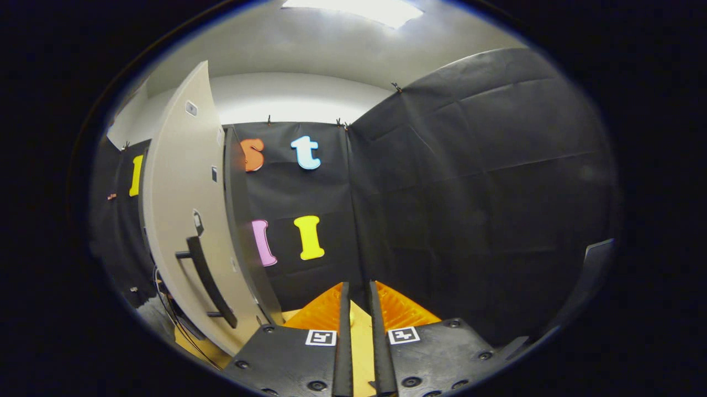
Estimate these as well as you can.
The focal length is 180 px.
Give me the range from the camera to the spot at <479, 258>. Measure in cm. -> roughly 54.8 centimeters
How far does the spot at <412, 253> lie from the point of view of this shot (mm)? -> roughly 838 millimeters
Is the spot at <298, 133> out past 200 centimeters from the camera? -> no
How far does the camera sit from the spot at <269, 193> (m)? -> roughly 0.940 meters
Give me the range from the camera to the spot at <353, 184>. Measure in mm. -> roughly 1198 millimeters
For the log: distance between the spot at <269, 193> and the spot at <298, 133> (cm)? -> roughly 51.5 centimeters
